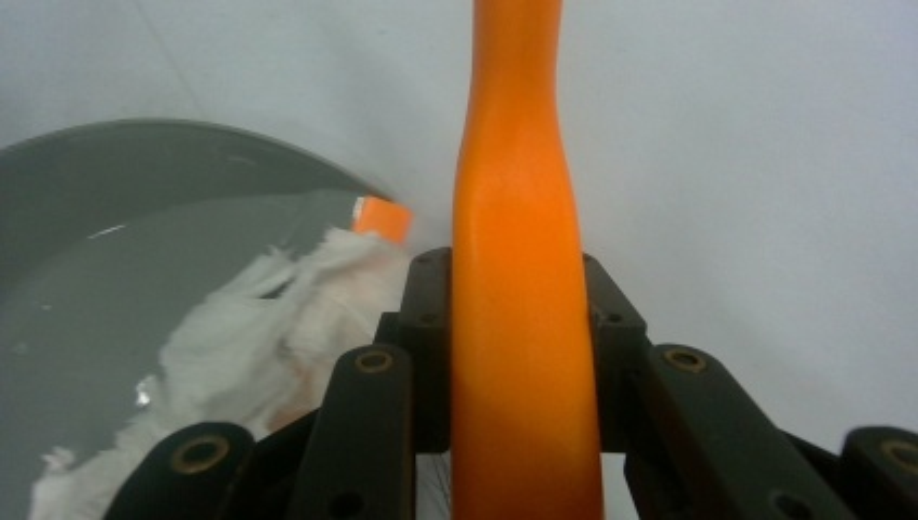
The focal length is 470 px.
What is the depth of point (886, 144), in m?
0.156
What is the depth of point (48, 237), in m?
0.180
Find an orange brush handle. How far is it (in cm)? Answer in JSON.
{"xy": [527, 477], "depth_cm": 6.8}
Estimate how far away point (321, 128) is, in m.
0.185
